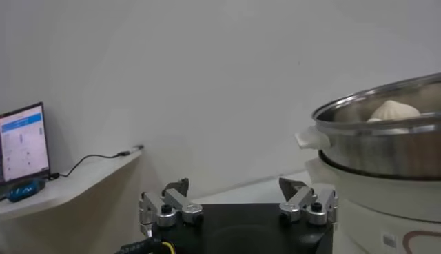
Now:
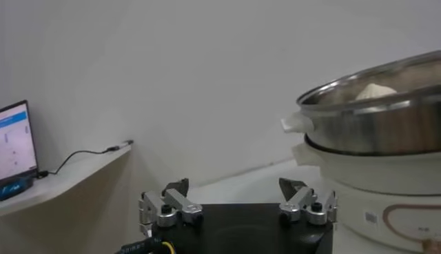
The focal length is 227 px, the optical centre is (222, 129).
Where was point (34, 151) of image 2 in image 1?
[46, 152]
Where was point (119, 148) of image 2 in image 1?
[129, 153]
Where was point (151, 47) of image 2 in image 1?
[165, 55]
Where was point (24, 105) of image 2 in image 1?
[40, 107]
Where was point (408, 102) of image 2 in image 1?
[433, 126]
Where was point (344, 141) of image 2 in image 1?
[361, 161]
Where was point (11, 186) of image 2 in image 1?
[24, 188]
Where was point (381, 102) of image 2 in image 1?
[402, 124]
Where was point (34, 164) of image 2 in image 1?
[46, 165]
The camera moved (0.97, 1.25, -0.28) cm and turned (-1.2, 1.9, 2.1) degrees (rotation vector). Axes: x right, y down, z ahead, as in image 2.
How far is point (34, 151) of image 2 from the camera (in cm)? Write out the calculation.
Match in image 1: (46, 152)
Lens distortion: small
With the camera's turn undone = (46, 152) rotated by (1.2, -1.9, -2.1) degrees = (35, 154)
Parallax in y = 154 − 151 = 3 px, too small to triangulate
Depth by eye ≈ 71.2 cm
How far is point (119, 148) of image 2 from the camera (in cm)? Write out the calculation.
Match in image 1: (129, 153)
Lens distortion: small
With the camera's turn undone = (129, 153) rotated by (1.2, -1.9, -2.1) degrees = (121, 152)
Parallax in y = 152 − 148 = 4 px, too small to triangulate
Depth by eye ≈ 68.6 cm
